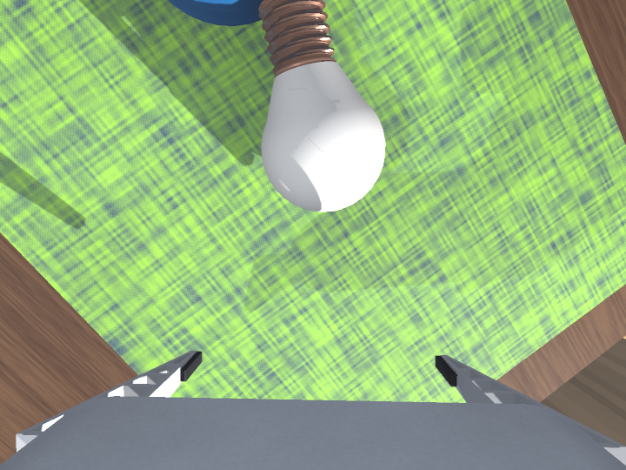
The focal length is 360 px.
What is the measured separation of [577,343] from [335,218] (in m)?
0.175

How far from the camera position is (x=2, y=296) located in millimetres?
166

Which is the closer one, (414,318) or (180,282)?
(180,282)

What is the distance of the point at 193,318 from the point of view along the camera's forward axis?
180 millimetres

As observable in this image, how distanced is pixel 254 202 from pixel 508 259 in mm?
143

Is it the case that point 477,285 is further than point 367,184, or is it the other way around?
point 477,285

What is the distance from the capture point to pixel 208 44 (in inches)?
6.25

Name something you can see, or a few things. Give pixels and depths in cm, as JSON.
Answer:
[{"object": "bulb", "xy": [315, 114], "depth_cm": 12.6}]

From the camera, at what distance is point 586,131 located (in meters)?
0.196

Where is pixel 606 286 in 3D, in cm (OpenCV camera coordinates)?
(17.6, 3.1, 21.7)

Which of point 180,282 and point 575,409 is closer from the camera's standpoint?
point 180,282

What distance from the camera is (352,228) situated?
0.185 metres

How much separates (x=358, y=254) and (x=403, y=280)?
0.030m

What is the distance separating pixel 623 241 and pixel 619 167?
0.044m

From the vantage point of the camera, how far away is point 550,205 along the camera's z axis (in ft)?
0.659

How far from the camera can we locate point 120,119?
0.158 metres

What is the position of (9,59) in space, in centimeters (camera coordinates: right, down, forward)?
(-12.4, -7.2, 14.8)

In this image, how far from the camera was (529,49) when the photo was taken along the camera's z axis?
0.183m
